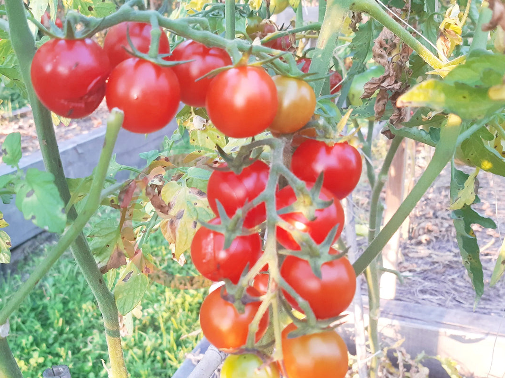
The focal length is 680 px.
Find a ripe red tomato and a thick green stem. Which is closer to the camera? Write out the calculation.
Ripe red tomato: at (70, 76), depth ≈ 26.0 cm
Thick green stem: at (415, 191), depth ≈ 31.3 cm
Compare the depths: 26.0 < 31.3
Closer: ripe red tomato
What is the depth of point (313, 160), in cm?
28.7
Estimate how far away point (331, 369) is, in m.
0.259
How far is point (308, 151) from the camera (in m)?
0.291
